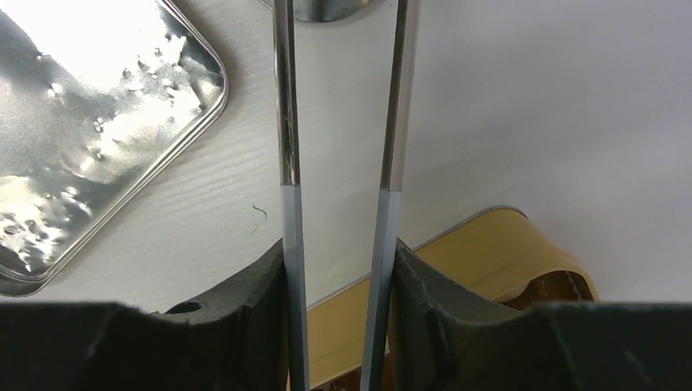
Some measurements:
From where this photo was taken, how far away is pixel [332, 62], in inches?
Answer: about 6.6 inches
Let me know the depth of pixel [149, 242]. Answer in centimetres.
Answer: about 20.0 centimetres
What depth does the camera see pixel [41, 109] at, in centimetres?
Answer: about 16.5 centimetres
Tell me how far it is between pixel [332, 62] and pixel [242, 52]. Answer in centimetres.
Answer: about 4.1 centimetres
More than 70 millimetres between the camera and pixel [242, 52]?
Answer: yes
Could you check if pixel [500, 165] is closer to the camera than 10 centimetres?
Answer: no
